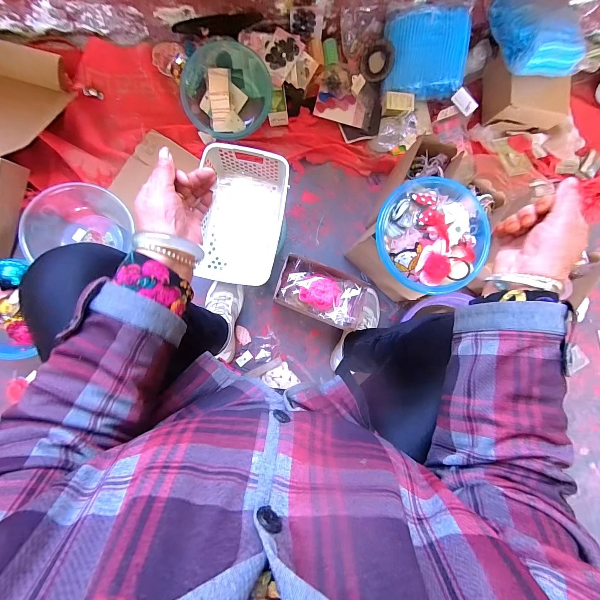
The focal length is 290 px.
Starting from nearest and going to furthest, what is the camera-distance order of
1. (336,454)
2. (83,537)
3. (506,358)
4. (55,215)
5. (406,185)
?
(83,537) → (336,454) → (506,358) → (406,185) → (55,215)

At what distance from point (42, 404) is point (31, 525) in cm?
11.6

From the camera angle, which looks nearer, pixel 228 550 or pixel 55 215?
pixel 228 550

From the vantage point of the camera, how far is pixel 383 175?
834 mm

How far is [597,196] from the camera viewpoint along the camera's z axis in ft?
2.97

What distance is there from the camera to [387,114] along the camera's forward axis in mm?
815

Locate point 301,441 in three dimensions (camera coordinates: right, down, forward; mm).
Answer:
(1, 119, 241)

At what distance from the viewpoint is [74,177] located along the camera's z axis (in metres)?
0.73

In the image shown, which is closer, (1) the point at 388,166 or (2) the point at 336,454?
(2) the point at 336,454

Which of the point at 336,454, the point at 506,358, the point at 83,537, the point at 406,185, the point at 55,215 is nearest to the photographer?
the point at 83,537

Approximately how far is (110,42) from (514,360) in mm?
1137

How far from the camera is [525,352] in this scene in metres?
0.27

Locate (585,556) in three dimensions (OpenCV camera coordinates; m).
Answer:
(0.221, 0.199, 0.222)

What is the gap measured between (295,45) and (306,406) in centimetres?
88.9

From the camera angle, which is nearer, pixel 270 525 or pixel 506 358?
pixel 270 525

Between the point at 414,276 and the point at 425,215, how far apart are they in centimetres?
12.1

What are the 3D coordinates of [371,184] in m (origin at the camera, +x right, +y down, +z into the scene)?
(0.212, -0.341, 0.846)

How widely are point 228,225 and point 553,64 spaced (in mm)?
906

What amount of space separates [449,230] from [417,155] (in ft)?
0.80

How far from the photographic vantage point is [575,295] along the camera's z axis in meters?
0.71

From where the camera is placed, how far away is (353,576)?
0.508 ft

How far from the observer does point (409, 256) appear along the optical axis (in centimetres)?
56.7

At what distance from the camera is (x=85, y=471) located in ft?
0.69
